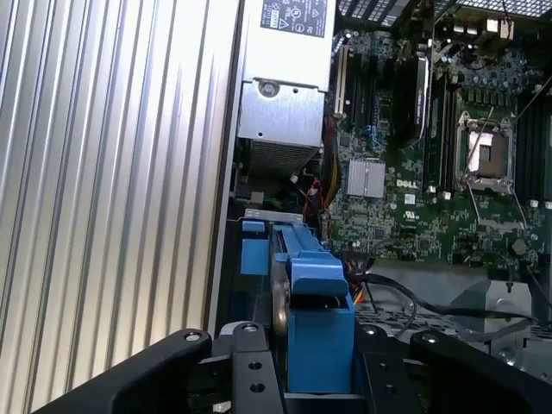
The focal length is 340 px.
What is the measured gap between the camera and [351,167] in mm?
403

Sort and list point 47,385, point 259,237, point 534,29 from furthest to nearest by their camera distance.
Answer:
point 534,29
point 47,385
point 259,237

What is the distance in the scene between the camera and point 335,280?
0.121 metres

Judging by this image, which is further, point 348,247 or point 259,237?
point 348,247

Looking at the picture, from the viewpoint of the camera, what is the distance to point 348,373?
11.2 cm

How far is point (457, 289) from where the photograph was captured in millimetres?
426

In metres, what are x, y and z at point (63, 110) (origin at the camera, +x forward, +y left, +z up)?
(0.396, 0.250, 0.118)

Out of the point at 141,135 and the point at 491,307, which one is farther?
the point at 141,135

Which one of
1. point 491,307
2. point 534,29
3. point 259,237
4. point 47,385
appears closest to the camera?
point 259,237

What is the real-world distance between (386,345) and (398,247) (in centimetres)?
32.0

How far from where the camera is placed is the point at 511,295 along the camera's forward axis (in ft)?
1.094

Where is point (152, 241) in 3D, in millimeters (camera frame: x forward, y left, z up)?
(400, 146, -36)

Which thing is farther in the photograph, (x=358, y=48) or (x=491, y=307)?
(x=358, y=48)

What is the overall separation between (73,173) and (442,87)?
454 mm

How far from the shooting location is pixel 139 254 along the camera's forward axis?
39.7 centimetres

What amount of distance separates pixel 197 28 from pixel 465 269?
45.3cm

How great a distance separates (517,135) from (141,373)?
50.9 cm

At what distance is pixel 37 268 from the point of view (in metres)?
0.382

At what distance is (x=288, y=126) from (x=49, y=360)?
37.1 cm

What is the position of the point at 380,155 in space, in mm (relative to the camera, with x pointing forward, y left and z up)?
(414, -126, 67)

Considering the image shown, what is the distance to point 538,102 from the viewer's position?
1.435 ft

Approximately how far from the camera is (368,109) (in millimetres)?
414

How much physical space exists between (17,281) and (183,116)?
265 millimetres
